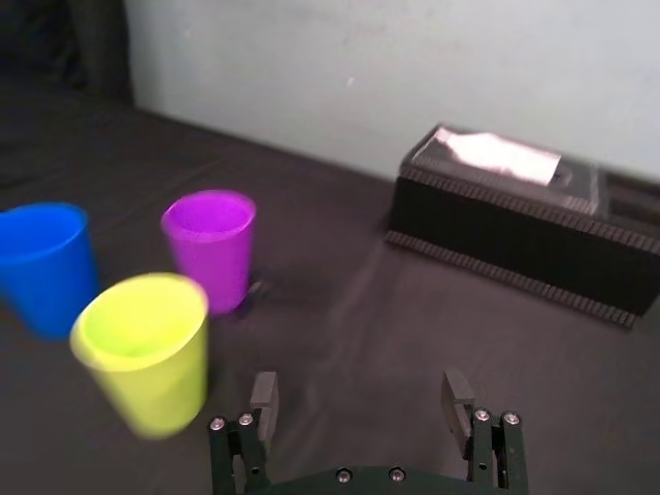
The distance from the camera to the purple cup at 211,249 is 11.1 inches.
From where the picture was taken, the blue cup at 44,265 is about 10.2 inches away.
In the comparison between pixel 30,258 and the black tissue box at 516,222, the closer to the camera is pixel 30,258.
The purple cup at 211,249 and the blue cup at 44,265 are 4.1 inches apart.
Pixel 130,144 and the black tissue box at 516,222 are 20.1 inches apart.
